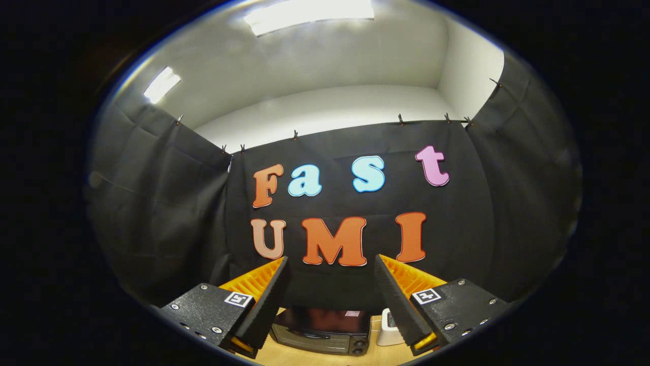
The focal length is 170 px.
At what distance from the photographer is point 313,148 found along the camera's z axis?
1028 mm

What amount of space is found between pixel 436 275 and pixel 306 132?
129.8cm

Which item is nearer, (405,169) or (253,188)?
(405,169)

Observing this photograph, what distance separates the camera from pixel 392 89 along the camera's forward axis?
180.8 cm

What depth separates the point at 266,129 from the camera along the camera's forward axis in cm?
193.7

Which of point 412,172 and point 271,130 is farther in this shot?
point 271,130

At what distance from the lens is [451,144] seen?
0.768 m

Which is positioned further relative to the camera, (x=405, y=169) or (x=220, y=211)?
(x=220, y=211)

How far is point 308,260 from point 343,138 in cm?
83.0

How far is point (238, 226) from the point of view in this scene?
38.63 inches

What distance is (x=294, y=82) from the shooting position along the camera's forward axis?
1.800 meters

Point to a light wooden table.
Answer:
[376, 356]

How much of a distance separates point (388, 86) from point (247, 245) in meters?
2.683

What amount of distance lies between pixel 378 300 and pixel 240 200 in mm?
1106

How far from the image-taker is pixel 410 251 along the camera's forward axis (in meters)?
0.661

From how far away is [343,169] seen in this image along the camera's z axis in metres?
0.903

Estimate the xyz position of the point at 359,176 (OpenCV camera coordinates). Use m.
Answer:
(0.152, -0.082, 0.862)

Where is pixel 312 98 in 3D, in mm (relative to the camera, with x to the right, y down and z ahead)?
(-252, -1436, 1969)

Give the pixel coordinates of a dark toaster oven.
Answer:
[321,330]
